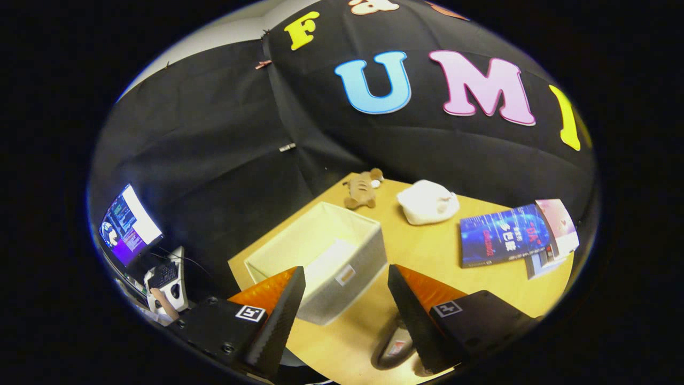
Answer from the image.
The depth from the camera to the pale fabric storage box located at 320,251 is 50.6 centimetres.
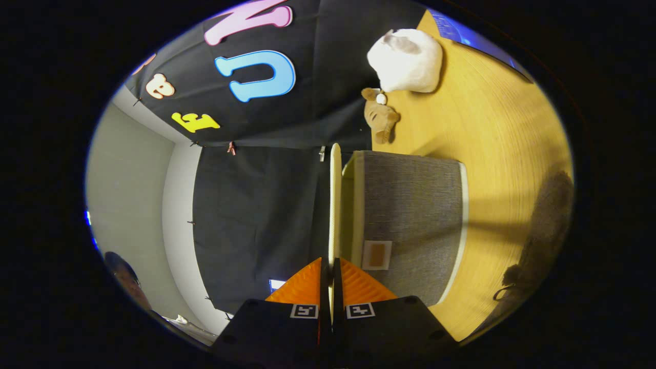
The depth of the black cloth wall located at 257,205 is 108.1 centimetres.
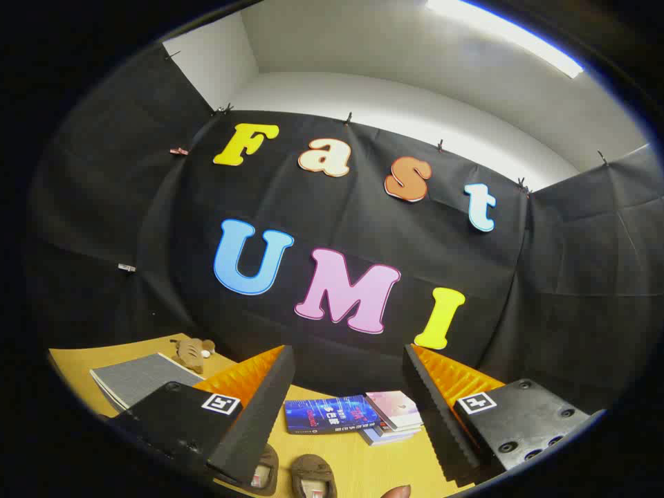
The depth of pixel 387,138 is 98.3 centimetres.
